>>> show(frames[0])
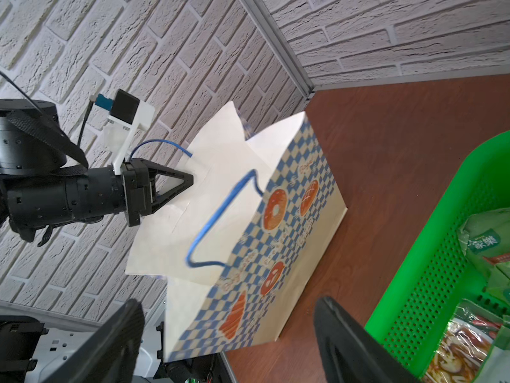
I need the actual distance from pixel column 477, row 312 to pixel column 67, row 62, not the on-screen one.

79.8 cm.

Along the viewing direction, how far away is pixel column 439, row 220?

27.8 cm.

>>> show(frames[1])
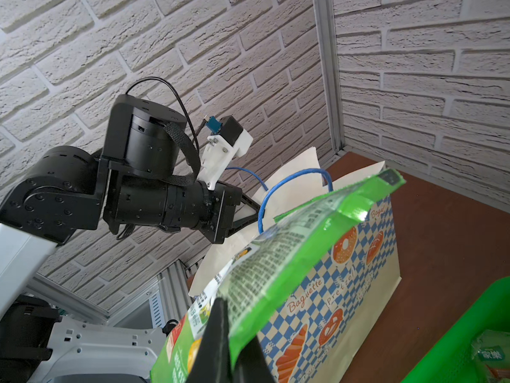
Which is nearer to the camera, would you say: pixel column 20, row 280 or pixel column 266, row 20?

Pixel column 20, row 280.

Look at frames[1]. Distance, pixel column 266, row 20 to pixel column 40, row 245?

63.7 cm.

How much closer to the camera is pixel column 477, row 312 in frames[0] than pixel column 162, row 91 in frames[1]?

21.3 cm.

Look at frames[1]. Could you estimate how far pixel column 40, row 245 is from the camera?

19.0 cm.

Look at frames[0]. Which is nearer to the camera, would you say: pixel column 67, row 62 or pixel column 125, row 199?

Pixel column 125, row 199.

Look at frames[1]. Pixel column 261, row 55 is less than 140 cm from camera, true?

Yes.

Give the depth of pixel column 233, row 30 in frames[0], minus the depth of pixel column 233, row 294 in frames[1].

53.3 cm.

